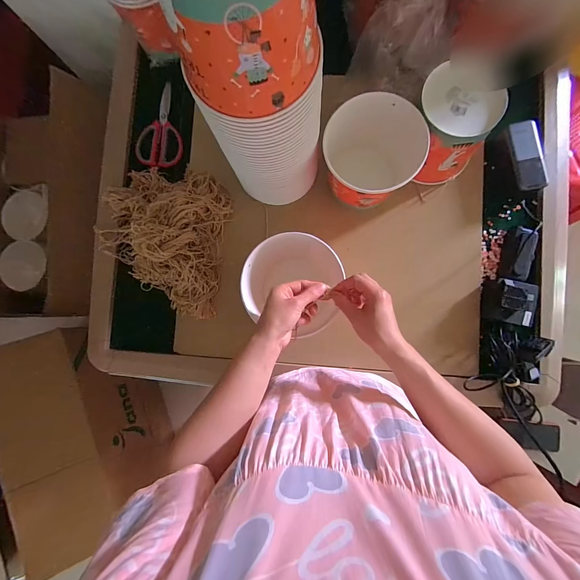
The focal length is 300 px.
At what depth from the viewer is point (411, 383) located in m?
0.388

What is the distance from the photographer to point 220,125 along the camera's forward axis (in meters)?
0.391

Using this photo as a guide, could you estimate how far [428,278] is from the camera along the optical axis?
60.3 cm

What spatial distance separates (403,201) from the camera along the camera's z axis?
1.998ft

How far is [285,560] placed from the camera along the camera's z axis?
20.2 centimetres

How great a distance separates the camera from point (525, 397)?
21.12 inches

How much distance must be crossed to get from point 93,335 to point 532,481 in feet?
2.400

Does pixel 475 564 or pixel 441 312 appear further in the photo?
pixel 441 312

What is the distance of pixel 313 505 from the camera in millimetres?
241

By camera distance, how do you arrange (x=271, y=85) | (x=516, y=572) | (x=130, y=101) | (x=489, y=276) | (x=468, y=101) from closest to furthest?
(x=516, y=572), (x=271, y=85), (x=468, y=101), (x=489, y=276), (x=130, y=101)

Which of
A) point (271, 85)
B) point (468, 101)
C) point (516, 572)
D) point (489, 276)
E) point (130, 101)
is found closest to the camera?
point (516, 572)

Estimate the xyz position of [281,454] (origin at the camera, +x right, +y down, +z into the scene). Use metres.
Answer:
(-0.008, 0.158, 0.287)

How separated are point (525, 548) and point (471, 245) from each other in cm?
49.7

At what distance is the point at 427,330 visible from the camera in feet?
1.945

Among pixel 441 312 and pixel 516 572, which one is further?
pixel 441 312

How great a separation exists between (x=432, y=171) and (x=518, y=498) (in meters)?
0.492

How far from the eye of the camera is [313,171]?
0.577 meters

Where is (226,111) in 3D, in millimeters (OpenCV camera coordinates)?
(-72, -201, 336)

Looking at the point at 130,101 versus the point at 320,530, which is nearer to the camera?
the point at 320,530

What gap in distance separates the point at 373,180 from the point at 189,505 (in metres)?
0.589

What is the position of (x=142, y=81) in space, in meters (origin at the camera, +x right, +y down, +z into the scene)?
(-0.317, -0.446, 0.642)

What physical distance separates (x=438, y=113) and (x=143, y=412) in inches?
49.90

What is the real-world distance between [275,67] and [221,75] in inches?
2.02
